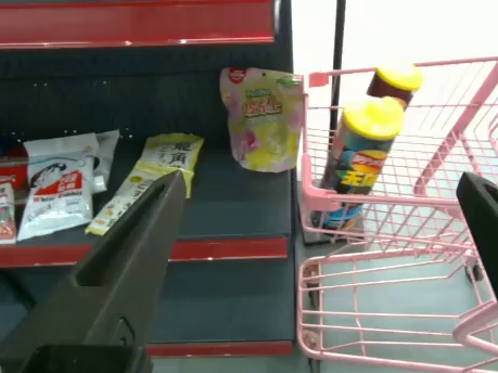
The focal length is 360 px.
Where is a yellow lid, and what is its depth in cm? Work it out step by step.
Location: (374, 115)
Edge pixels: (343, 118), (403, 118)
Span in pixels = 403 - 343 = 60 px
Real span ≈ 6.4 cm
Depth = focal length · real span / span in pixels = 360 · 6.4 / 60 = 38.4 cm
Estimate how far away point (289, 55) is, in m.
0.672
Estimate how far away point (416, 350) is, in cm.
101.8
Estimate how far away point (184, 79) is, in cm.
71.7
